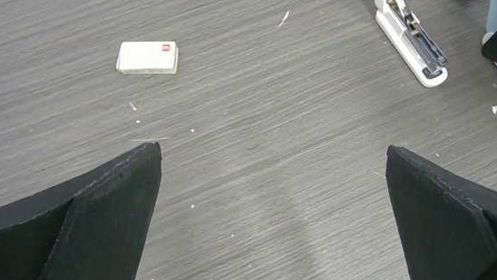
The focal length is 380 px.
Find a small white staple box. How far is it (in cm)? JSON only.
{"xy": [145, 56], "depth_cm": 38.7}
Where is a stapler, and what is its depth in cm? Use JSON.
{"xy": [421, 53], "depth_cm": 38.3}
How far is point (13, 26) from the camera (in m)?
0.416
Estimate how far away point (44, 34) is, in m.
0.413
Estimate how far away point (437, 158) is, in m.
0.369
